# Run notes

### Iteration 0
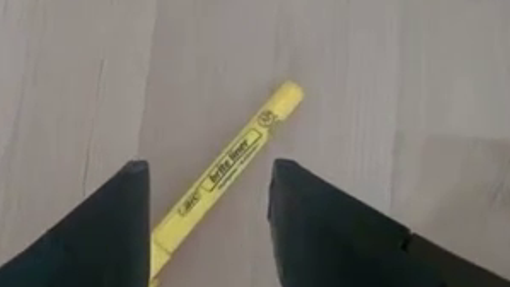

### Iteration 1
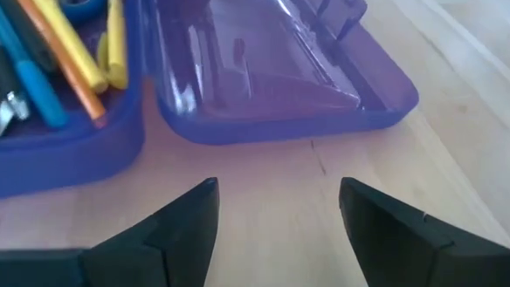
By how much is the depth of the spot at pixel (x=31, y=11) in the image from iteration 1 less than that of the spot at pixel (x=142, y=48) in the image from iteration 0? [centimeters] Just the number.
6.9

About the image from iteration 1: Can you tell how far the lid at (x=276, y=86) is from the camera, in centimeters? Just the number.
17.2

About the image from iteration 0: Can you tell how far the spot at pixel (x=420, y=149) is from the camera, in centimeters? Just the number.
21.5

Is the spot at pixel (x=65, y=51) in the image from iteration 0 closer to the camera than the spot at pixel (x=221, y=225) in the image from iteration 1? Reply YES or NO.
NO

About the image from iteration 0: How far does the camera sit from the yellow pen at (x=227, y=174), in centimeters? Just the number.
20.0

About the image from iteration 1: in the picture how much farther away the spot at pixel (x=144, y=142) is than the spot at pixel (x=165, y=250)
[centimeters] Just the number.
8.3

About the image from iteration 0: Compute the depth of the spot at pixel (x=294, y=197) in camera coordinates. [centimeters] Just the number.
9.7

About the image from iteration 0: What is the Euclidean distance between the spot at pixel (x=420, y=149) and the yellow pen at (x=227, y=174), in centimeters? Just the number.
7.1

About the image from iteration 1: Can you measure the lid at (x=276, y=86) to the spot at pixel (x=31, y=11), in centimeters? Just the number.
12.7

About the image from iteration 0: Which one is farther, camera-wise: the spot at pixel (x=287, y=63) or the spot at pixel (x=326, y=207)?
spot at pixel (x=287, y=63)

